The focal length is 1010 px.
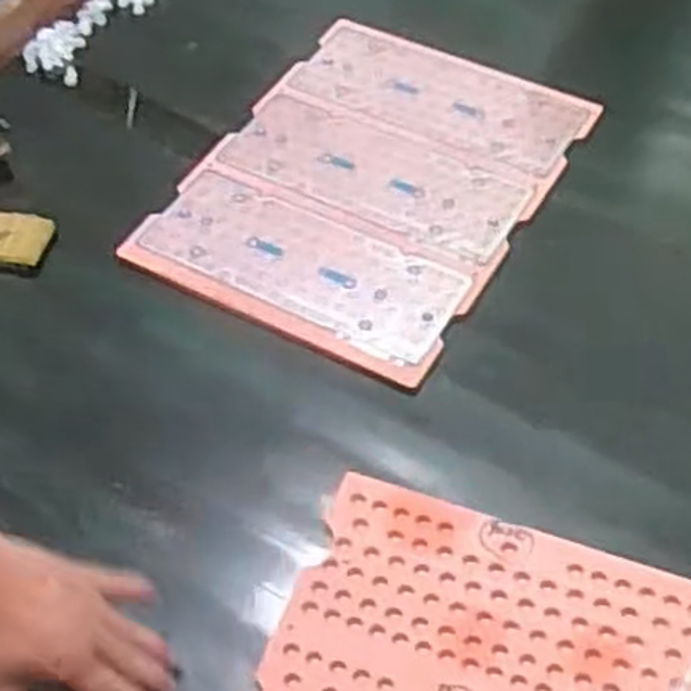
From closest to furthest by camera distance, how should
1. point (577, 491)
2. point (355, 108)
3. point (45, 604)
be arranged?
1. point (45, 604)
2. point (577, 491)
3. point (355, 108)

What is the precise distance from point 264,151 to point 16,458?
35.8 centimetres

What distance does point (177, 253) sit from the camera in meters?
0.85

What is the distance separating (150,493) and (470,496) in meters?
0.23

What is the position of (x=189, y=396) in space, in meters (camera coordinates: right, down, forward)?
(-0.119, 0.039, 0.778)

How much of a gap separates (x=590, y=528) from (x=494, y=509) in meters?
0.07

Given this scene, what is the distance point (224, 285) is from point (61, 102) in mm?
297

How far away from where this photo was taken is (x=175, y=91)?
989mm

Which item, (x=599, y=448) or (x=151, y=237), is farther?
(x=151, y=237)

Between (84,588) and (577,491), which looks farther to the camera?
(577,491)

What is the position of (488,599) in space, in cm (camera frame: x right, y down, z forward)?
(9.6, 17.0, 66.7)

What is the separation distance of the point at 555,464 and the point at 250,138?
42.6 cm

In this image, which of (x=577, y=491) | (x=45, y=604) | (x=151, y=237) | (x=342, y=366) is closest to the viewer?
(x=45, y=604)

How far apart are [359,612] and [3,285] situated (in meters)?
0.41

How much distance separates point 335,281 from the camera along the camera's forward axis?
2.735 feet

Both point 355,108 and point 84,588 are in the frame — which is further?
point 355,108

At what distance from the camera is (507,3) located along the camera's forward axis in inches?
42.88

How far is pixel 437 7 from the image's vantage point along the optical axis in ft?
3.52

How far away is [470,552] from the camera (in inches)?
27.12

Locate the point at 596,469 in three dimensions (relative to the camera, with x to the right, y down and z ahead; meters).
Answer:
(0.181, 0.089, 0.724)

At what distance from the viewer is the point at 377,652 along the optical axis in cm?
64.8

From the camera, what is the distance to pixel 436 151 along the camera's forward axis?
3.045ft

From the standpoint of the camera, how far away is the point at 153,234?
87.0 cm
